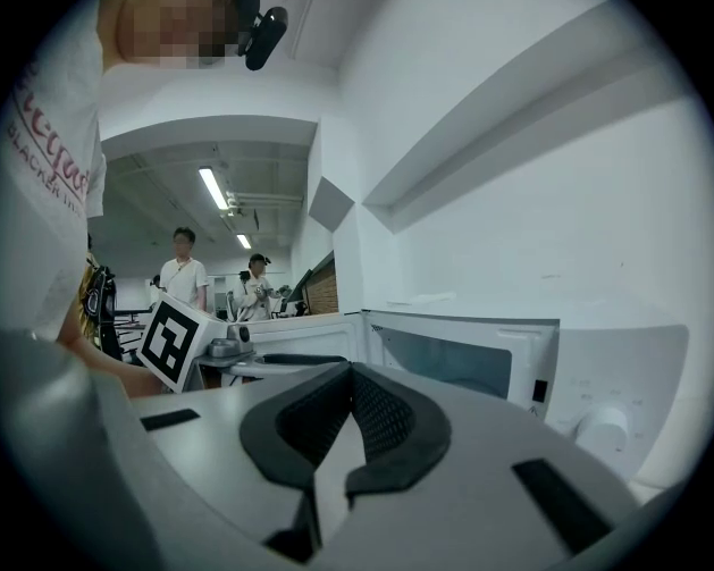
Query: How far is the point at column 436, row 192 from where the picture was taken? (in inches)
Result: Looks like 22.2 in.
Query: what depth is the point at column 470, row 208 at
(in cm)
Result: Maybe 45.5 cm.
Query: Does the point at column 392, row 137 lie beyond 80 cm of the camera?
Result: No.
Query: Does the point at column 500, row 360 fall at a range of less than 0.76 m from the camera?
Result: Yes.
